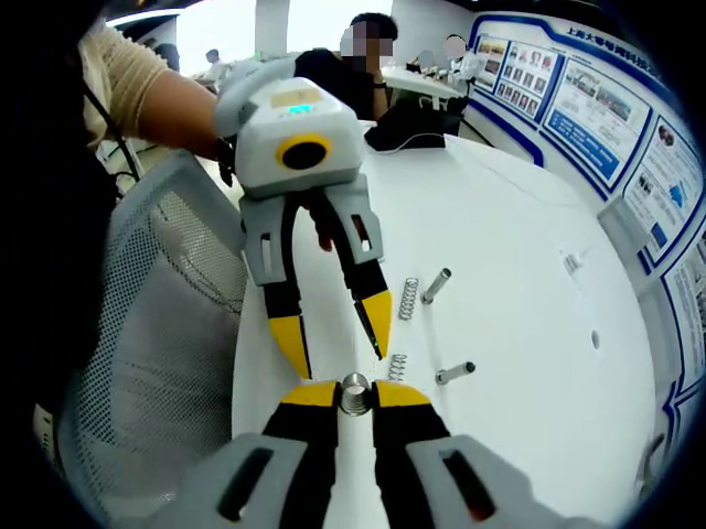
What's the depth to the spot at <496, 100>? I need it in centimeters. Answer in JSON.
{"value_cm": 218.3}
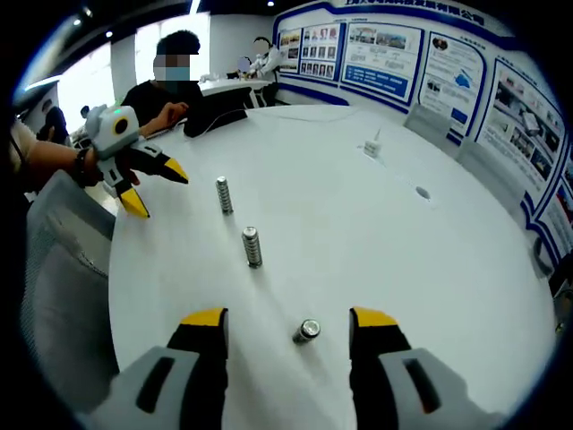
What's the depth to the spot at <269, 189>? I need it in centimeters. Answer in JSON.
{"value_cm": 30.6}
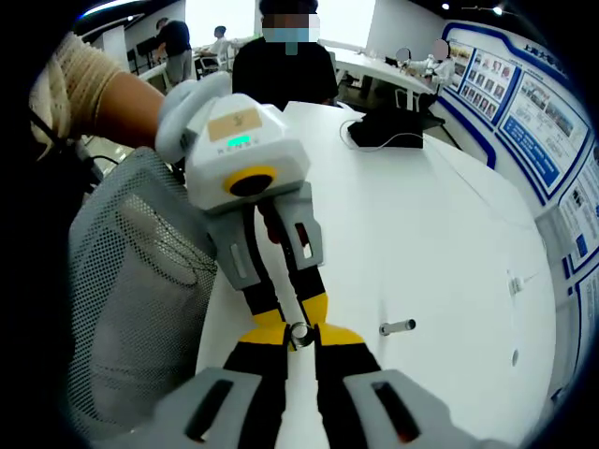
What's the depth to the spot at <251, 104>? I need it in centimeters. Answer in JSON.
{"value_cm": 8.2}
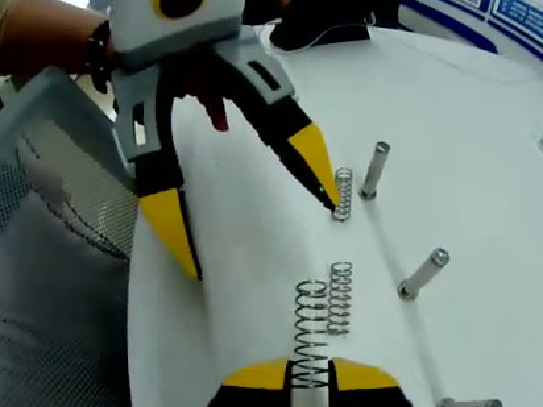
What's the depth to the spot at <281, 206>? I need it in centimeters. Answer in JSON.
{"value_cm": 23.9}
